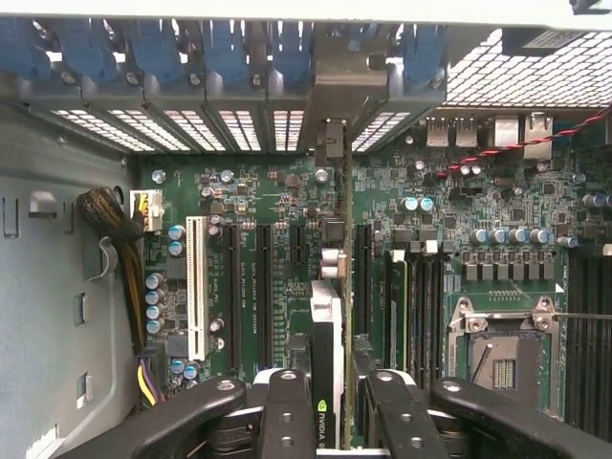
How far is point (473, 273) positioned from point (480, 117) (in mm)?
96

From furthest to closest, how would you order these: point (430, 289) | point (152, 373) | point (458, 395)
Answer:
point (430, 289) → point (152, 373) → point (458, 395)

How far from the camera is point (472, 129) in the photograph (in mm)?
224

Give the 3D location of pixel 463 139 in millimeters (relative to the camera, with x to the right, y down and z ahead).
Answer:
(95, -57, 224)

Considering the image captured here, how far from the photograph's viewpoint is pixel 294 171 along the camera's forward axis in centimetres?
23.5

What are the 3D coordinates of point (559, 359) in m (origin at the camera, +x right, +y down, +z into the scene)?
(0.170, 0.084, 0.249)

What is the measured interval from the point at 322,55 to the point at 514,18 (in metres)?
0.055

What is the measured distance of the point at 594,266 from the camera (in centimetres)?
24.7

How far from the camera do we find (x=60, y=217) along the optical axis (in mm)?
159

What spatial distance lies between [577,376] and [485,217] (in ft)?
0.411

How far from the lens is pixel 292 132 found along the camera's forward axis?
0.176 m

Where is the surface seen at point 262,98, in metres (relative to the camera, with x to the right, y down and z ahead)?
(-0.014, -0.046, 0.127)

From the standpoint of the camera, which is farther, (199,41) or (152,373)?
(152,373)

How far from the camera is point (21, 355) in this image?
134 mm

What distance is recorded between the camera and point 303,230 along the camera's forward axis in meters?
0.234

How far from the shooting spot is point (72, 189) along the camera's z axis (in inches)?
6.58

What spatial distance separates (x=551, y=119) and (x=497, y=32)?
12.0 centimetres

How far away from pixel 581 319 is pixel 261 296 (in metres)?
0.213

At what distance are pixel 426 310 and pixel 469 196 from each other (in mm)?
77

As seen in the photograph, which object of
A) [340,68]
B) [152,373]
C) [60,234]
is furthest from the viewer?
[152,373]

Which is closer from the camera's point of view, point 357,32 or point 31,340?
point 357,32

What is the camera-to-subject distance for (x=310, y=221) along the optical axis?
0.776 feet

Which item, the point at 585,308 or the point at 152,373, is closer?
the point at 152,373
